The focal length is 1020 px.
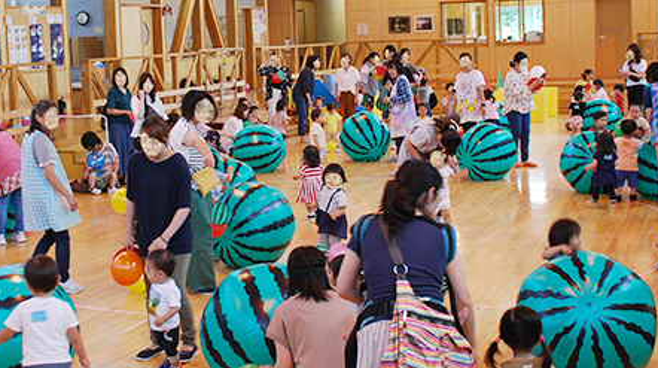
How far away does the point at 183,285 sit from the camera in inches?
268

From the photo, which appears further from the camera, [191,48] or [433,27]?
[433,27]

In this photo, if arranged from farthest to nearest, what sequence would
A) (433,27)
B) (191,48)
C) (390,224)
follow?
(433,27) → (191,48) → (390,224)

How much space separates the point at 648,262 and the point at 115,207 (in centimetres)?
568

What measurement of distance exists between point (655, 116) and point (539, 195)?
6.93ft

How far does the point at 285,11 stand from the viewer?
28.0 m

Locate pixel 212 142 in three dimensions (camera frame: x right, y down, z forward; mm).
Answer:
(-1590, -567, 13723)

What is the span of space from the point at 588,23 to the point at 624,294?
837 inches

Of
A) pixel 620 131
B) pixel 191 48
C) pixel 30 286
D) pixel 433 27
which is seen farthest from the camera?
pixel 433 27

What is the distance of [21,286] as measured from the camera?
238 inches

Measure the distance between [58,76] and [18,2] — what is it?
5.80 m

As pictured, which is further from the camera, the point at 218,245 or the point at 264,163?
the point at 264,163

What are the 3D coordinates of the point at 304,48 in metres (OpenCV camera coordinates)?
(-0.69, -3.74, 28.08)

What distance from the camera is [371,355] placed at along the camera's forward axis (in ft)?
13.6

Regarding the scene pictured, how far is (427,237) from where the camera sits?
4137 mm

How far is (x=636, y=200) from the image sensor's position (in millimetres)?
12537

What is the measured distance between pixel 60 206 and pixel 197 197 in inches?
43.2

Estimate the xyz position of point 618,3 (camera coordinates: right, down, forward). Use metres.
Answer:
(7.18, -4.49, 26.03)

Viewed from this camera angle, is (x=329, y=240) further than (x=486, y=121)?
No

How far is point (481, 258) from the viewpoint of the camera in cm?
960

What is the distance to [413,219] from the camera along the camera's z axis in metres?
4.14

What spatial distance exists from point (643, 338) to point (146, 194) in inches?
123

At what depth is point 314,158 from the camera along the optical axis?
10206 mm
